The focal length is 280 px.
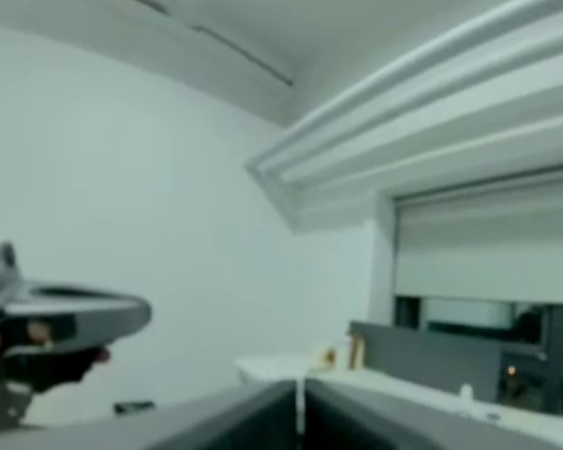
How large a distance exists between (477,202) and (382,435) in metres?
1.630

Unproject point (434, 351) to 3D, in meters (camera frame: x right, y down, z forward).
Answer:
(0.662, 0.545, 1.047)

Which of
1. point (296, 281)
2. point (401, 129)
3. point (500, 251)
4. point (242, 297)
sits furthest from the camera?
point (296, 281)

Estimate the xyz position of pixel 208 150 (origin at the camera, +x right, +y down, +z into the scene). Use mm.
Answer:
(-528, -544, 2003)

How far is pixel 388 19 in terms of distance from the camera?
5.925 ft

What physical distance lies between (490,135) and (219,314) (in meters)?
1.913

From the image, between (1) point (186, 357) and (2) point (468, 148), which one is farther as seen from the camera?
(1) point (186, 357)

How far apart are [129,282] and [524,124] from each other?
7.371ft

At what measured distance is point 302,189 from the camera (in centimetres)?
237.5

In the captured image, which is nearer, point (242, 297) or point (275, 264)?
point (242, 297)

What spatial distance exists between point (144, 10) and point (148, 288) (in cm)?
217.6

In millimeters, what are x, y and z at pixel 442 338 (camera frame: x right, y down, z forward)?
(684, 481, 1035)

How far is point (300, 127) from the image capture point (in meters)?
1.572

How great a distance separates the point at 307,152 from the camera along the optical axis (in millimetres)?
1834

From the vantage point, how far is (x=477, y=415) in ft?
2.373

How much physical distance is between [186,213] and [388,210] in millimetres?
1316

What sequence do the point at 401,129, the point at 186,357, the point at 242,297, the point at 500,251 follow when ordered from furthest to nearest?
the point at 242,297, the point at 186,357, the point at 401,129, the point at 500,251

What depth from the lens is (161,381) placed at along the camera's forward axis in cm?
155.8

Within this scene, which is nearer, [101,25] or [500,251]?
[500,251]

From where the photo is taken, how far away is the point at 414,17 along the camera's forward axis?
159.0 centimetres

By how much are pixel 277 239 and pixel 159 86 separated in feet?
4.717

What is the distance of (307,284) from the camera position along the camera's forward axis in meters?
2.034

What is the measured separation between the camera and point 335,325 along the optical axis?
5.569 ft
